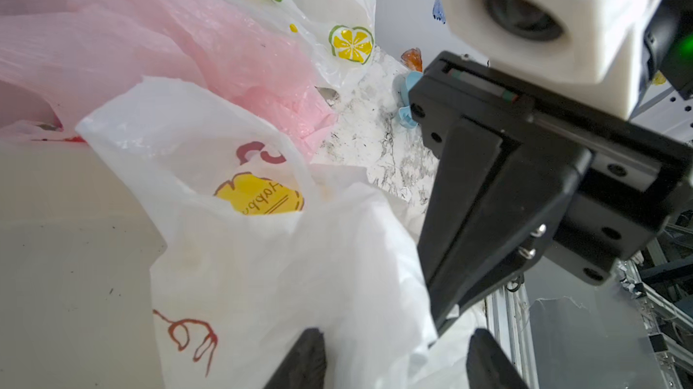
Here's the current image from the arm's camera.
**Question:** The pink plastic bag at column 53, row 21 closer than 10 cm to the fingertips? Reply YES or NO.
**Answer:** NO.

